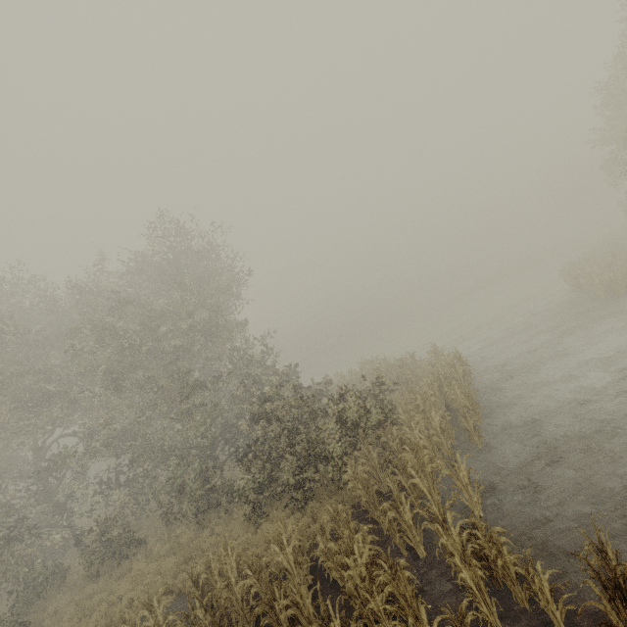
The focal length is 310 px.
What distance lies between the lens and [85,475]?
1594 centimetres

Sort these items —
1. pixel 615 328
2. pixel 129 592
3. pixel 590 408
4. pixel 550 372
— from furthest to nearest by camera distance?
pixel 615 328 → pixel 550 372 → pixel 129 592 → pixel 590 408

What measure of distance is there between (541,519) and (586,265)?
77.8 feet

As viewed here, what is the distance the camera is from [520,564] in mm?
5789

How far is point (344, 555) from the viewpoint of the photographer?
21.8ft

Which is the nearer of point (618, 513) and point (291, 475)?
point (618, 513)

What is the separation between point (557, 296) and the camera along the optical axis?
26.0m

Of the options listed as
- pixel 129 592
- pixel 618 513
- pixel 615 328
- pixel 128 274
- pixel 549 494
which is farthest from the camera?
pixel 128 274

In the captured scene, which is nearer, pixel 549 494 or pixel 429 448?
pixel 549 494

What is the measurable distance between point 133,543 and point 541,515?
56.1 ft

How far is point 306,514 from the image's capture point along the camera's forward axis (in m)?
11.6

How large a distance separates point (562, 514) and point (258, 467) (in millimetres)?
10083

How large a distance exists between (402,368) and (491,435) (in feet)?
32.7

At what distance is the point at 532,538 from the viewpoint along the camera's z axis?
22.4 ft

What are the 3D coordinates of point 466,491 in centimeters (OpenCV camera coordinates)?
(393, 456, 803)

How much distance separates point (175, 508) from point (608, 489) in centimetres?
1969

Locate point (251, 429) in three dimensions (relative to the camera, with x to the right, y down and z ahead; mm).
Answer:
(-3559, 6642, 17938)

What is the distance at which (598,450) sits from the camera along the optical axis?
8.34 meters

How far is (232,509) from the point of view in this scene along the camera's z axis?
1452 centimetres

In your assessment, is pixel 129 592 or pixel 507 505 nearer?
pixel 507 505

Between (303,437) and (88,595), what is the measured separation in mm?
11483
